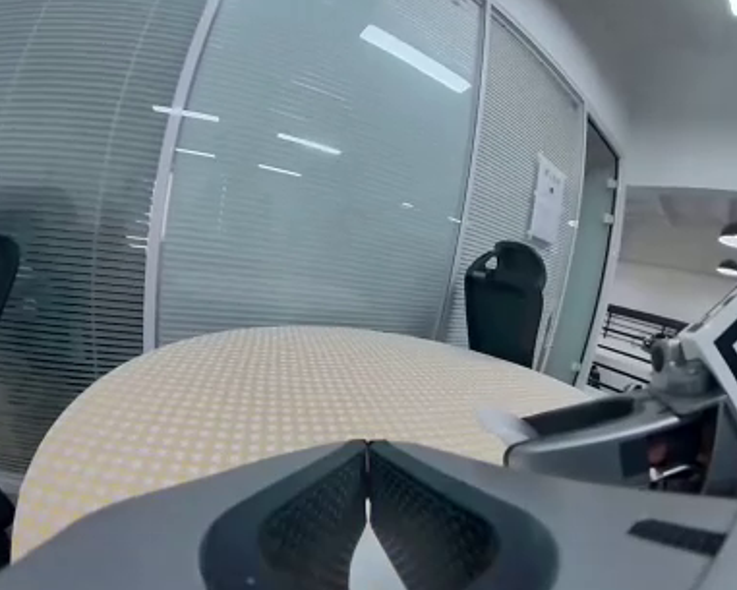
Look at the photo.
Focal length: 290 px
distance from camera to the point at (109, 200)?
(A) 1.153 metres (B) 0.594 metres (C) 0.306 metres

B

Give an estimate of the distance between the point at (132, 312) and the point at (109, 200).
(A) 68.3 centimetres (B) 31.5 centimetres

B

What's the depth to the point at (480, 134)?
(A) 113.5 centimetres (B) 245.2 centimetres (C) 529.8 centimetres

A

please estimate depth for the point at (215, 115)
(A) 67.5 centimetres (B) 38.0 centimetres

A

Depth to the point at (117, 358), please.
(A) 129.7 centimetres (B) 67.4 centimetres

B

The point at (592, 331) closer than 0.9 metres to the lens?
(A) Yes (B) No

B

